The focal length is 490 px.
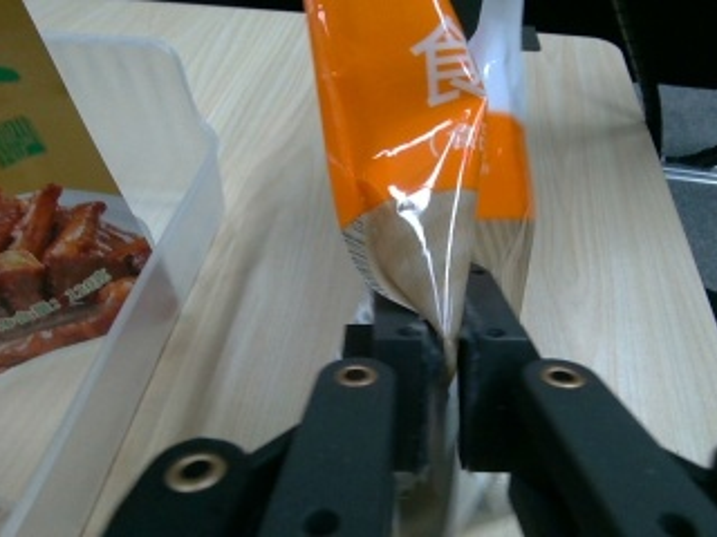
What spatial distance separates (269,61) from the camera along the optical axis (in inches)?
16.18

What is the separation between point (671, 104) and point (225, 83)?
1.715 metres

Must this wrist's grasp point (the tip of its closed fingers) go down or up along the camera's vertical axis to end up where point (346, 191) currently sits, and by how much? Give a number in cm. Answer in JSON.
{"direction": "up", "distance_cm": 2.5}

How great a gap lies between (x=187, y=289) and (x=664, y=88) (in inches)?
75.85

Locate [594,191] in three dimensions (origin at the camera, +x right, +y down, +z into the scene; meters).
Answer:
(0.150, -0.049, 0.299)

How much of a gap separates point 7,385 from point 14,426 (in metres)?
0.022

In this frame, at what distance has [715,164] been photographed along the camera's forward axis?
4.355ft

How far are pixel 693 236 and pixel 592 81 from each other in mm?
1034

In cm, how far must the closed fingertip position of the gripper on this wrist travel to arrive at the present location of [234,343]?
14.4

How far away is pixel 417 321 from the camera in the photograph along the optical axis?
0.294 feet

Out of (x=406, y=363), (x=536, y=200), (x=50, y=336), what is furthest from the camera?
(x=536, y=200)

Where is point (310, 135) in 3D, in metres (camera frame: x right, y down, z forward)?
(-0.033, -0.093, 0.342)

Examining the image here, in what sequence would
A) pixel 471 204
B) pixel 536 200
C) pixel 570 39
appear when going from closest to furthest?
1. pixel 471 204
2. pixel 536 200
3. pixel 570 39

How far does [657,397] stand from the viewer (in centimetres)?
20.9

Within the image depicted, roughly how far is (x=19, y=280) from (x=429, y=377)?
0.170 meters

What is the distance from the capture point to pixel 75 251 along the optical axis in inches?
7.56

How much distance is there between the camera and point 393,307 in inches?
3.74

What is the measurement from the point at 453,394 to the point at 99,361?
0.133m

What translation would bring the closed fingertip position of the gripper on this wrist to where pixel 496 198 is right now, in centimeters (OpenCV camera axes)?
(2.1, -2.7, 1.6)

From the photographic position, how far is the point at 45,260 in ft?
0.613

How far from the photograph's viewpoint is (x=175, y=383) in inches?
8.69

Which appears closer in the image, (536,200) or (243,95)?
(536,200)

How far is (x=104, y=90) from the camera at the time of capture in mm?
258

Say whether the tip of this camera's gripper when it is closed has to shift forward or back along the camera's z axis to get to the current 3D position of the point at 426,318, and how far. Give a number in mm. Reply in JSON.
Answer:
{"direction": "back", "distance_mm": 22}

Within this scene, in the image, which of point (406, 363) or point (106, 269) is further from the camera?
point (106, 269)

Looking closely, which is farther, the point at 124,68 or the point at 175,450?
the point at 124,68

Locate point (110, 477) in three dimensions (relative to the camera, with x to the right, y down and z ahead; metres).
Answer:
(-0.097, 0.082, 0.195)
